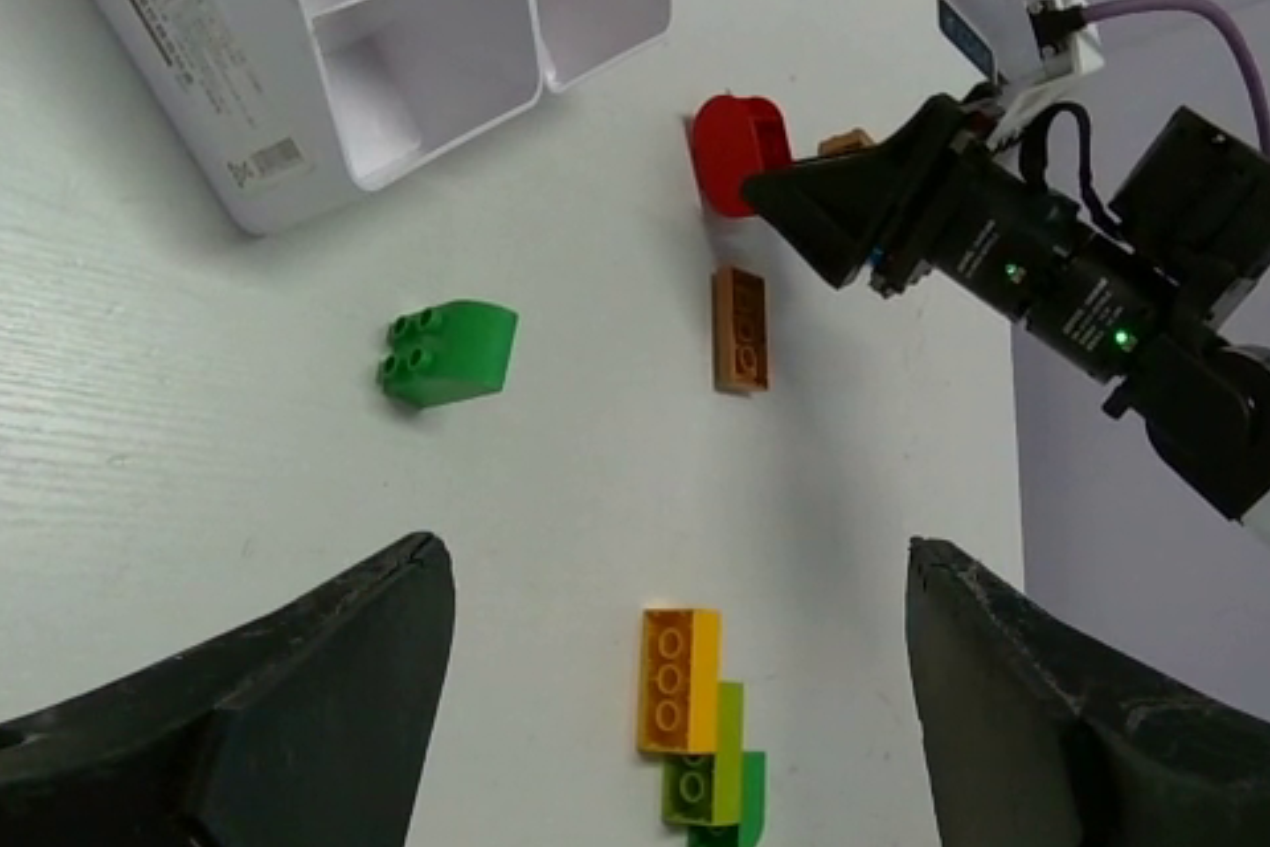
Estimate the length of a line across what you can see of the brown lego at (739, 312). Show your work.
Physical size ≈ 6.9 cm
Edge pixels: (738, 268), (743, 392)
Size in the image = √((743 − 738)² + (392 − 268)²) = 124 px
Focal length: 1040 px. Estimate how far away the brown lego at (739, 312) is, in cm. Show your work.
Distance from the camera = focal length × physical size / size in the image = 1040 × 6.9 / 124 = 57.9 cm
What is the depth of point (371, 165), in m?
0.39
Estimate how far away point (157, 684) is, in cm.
9.0
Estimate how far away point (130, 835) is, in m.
0.07
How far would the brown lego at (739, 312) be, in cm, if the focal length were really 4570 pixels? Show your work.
Distance from the camera = focal length × physical size / size in the image = 4570 × 6.9 / 124 = 254.3 cm
